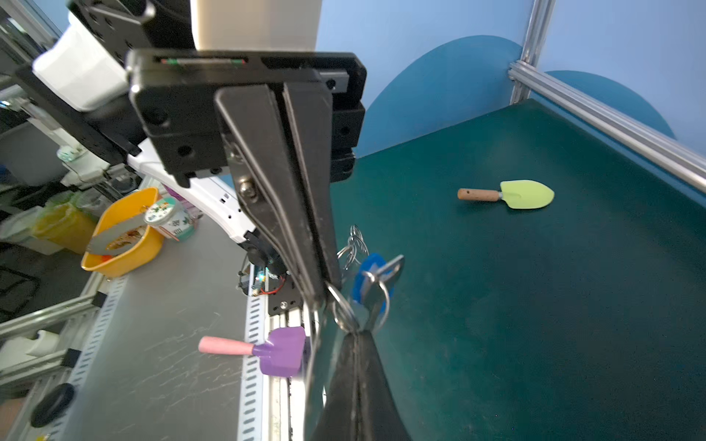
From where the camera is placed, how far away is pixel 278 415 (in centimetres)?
38.3

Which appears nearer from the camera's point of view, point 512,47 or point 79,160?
point 512,47

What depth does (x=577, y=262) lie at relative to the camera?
0.429m

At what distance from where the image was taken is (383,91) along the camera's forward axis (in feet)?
2.191

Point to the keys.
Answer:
[372, 276]

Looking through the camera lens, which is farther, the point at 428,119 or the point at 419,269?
the point at 428,119

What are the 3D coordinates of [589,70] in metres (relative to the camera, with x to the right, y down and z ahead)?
(0.542, -0.281, 0.572)

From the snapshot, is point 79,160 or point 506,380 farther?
point 79,160

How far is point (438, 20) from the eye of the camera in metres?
0.593

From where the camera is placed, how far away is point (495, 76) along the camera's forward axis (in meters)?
0.716

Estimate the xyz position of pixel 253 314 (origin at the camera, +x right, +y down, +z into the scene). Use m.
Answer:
(-0.204, 0.211, 0.493)

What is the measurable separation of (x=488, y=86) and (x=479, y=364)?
680 millimetres

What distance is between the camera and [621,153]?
546 mm

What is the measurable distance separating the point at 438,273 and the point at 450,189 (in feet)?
0.681

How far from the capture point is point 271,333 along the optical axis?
445mm

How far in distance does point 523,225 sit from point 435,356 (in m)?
0.295

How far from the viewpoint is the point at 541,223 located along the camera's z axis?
1.593 feet

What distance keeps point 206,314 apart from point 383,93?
644 millimetres
